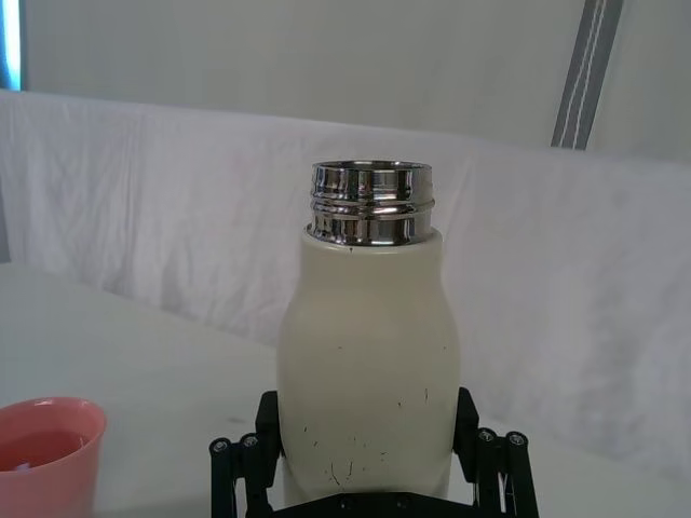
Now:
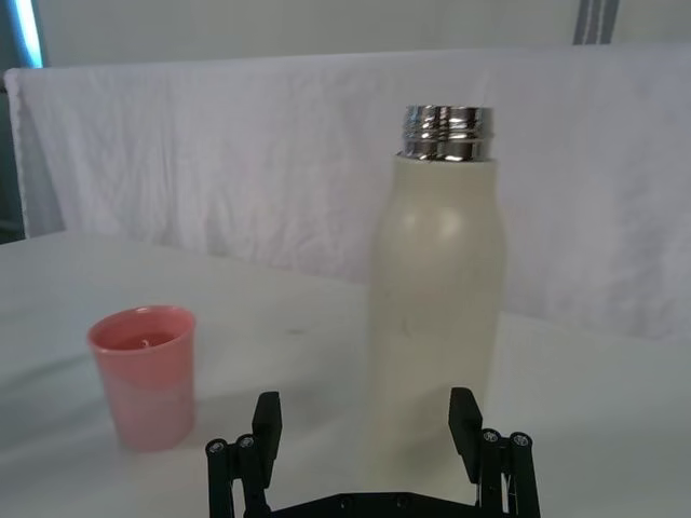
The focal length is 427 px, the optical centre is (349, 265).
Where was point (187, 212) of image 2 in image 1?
[144, 258]
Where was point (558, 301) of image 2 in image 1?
[525, 402]
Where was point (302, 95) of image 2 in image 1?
[280, 157]
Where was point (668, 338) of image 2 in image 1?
[636, 455]
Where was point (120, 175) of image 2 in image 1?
[78, 210]
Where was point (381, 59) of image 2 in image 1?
[364, 133]
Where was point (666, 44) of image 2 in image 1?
[643, 160]
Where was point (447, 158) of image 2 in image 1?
moved
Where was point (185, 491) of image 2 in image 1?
out of view
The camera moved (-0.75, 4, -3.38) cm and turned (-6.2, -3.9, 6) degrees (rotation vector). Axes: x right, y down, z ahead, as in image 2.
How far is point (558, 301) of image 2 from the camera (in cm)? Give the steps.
In image 1: (525, 402)
Lens distortion: small
Without the rotation = (525, 402) rotated by (6.2, 3.9, -6) degrees = (566, 336)
Disparity in y = 336 - 301 = 35 px
Pixels from centre = 336 - 265 = 71 px
Depth = (focal length · move down - pixels from centre · move ahead) / disparity = (427 · 4 - 71 · (-3.38)) / 35 = (1708 - (-239.98)) / 35 = 1947.98 / 35 = 55.7 cm
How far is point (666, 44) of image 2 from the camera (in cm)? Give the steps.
In image 1: (643, 160)
Lens distortion: small
Without the rotation = (643, 160) rotated by (6.2, 3.9, -6) degrees = (684, 67)
Disparity in y = 67 - 44 = 23 px
Pixels from centre = 67 - 265 = -198 px
Depth = (focal length · move down - pixels from centre · move ahead) / disparity = (427 · 4 - (-198) · (-3.38)) / 23 = (1708 - 669.24) / 23 = 1038.76 / 23 = 45.2 cm
